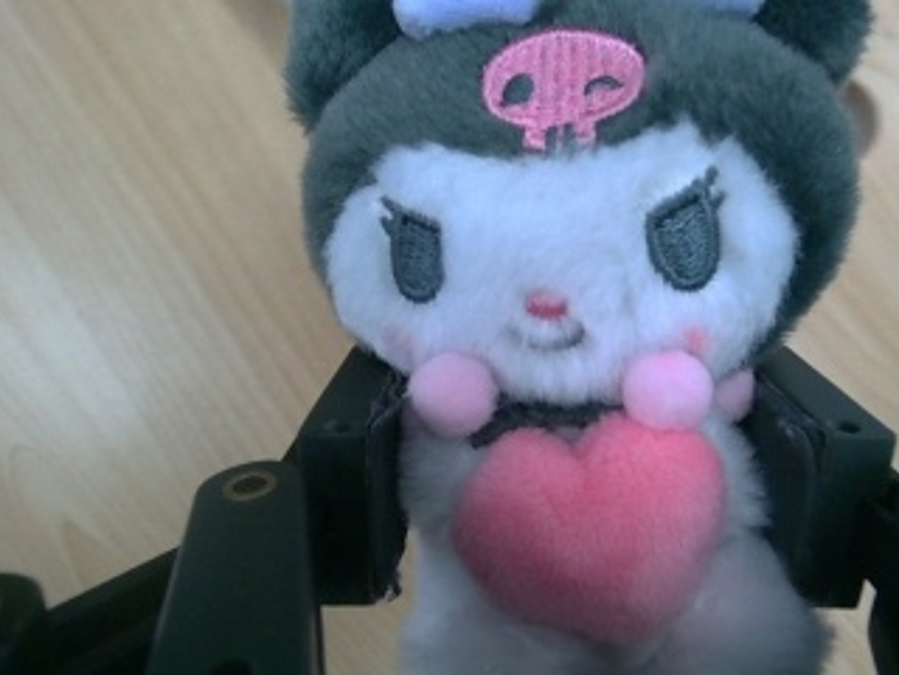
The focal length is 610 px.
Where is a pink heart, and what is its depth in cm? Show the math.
Location: (588, 521)
Edges: (468, 484), (705, 553)
Span in the image = √((705 − 468)² + (553 − 484)²) = 247 px
Real span ≈ 2.8 cm
Depth = focal length × real span / span in the image = 610 × 2.8 / 247 = 6.9 cm
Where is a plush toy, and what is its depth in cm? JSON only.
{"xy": [580, 172], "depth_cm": 6.8}
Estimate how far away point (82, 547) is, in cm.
28.1
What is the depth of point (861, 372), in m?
0.295
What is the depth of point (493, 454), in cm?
7.4
